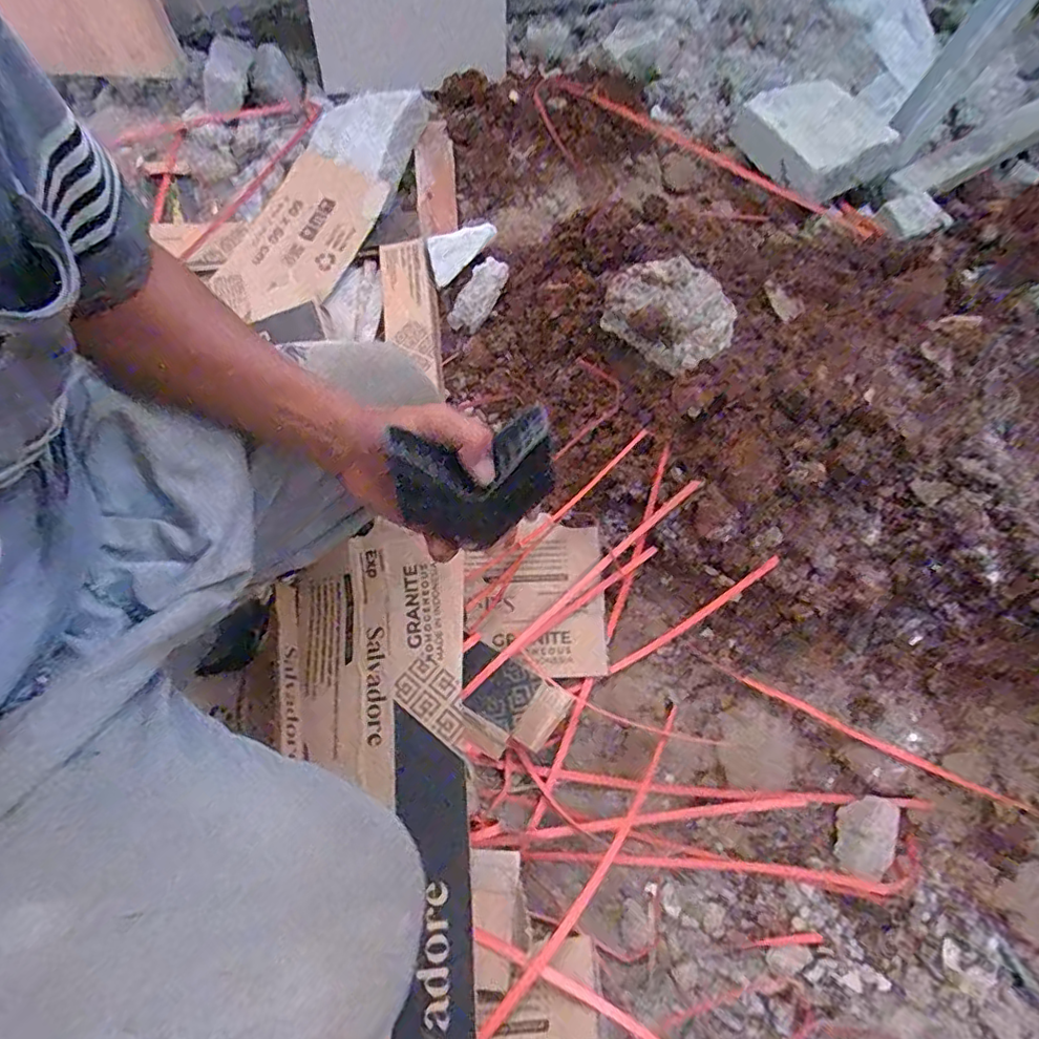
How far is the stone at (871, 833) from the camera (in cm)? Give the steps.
Edges: (866, 795), (866, 879)
Physical size ≈ 8.5 cm
Size in the image = 879 − 795 = 84 px
Focal length ≈ 600 px
Depth = focal length × physical size ÷ size in the image = 600 × 8.5 ÷ 84 = 60.7 cm
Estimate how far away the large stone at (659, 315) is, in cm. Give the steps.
Edges: (616, 273), (725, 350)
Physical size ≈ 15.3 cm
Size in the image = √((725 − 616)² + (350 − 273)²) = 133 px
Depth = focal length × physical size ÷ size in the image = 600 × 15.3 ÷ 133 = 69.0 cm
